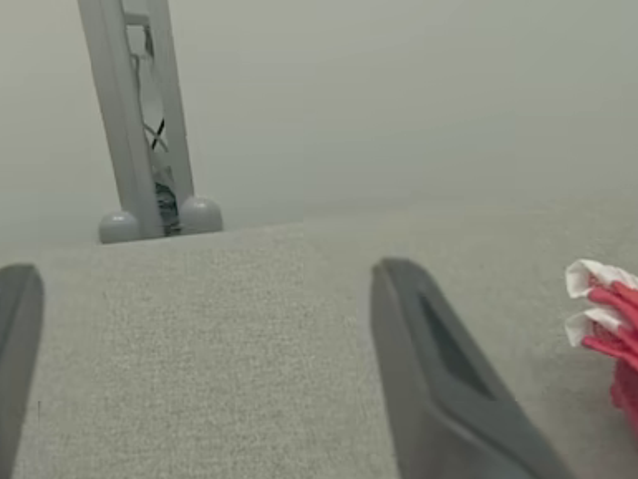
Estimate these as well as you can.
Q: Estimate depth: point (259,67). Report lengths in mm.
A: Roughly 706 millimetres.
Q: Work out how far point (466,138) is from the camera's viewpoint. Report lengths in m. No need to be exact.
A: Roughly 0.76 metres.
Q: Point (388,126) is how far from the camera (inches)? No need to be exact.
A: Roughly 29 inches.
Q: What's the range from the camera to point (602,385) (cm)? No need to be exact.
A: Roughly 32 centimetres.
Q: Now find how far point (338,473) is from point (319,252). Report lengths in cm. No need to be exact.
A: Roughly 16 centimetres.
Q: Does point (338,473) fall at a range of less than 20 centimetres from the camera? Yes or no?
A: No.
